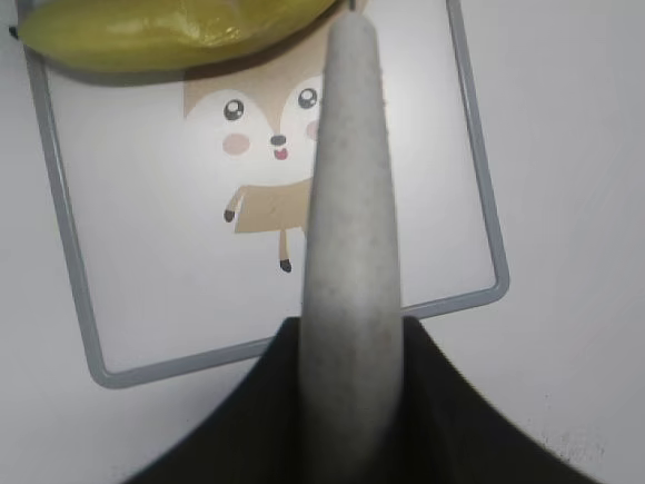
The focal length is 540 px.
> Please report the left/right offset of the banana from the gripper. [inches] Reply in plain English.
Taken left-right from the claw, the banana is located 3.2 in left.
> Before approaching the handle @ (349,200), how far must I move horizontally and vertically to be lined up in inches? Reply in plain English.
Depth aside, aligning with the handle needs a move of 0.0 in left and 1.6 in up.
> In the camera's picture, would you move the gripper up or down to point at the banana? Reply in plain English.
Per the wrist feed, pointing the jaws at the banana needs a move up.
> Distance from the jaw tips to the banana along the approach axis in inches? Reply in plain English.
Looking down the gripper's axis, the fingertips are behind the banana by 6.7 in.
